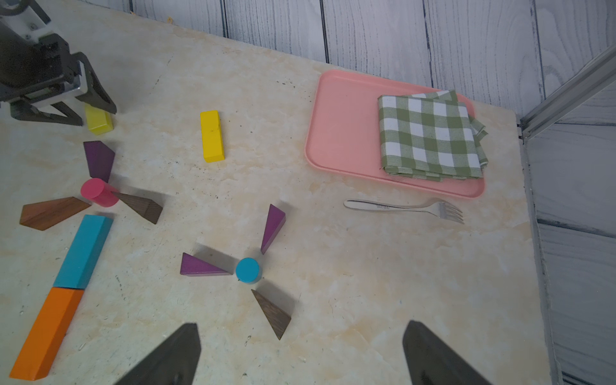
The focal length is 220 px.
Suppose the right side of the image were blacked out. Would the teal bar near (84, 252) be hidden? no
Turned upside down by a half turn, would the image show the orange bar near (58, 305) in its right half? yes
